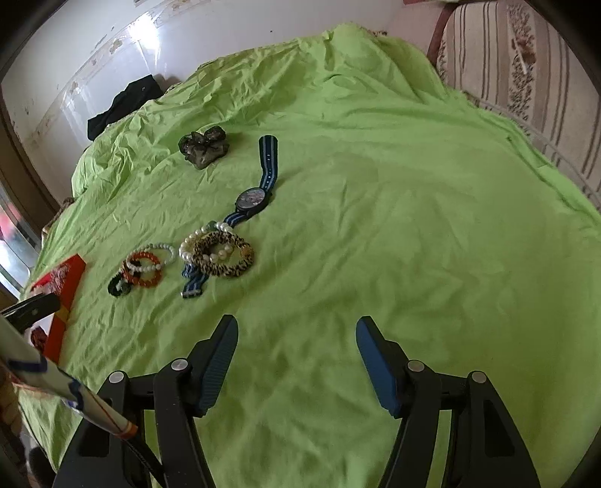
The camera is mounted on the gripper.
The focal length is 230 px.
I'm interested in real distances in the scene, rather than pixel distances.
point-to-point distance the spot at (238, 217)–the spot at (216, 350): 0.20 m
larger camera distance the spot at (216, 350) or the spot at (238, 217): the spot at (238, 217)
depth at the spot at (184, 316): 0.18 m
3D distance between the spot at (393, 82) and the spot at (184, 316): 0.48 m
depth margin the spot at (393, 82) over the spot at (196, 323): 0.13 m
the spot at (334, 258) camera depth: 0.18 m
